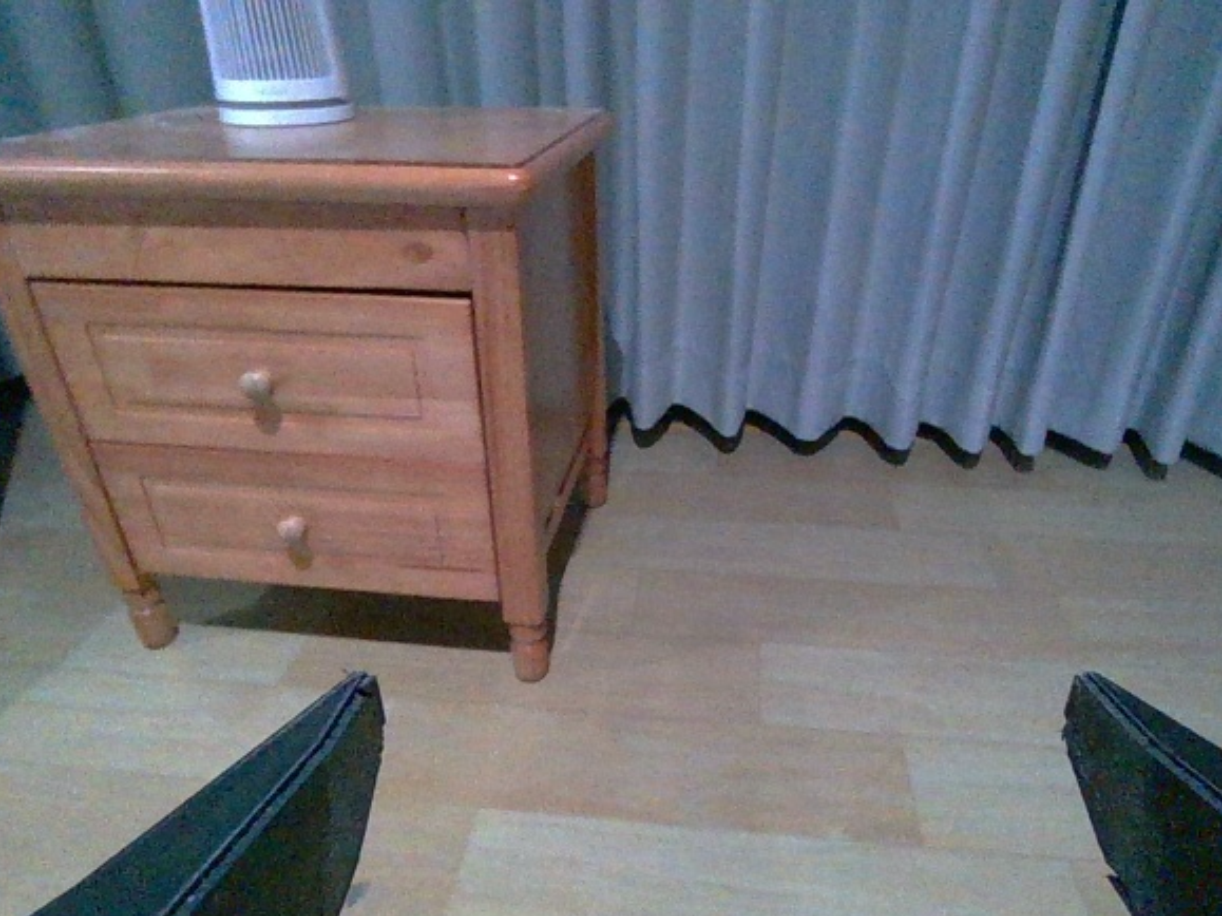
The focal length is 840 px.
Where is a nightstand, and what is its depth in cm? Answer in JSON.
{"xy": [309, 347], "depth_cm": 68.1}
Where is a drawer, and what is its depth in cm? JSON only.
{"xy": [188, 368], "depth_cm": 70.1}
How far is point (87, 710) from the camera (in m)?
0.822
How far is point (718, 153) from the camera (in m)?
0.998
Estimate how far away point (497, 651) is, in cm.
90.9
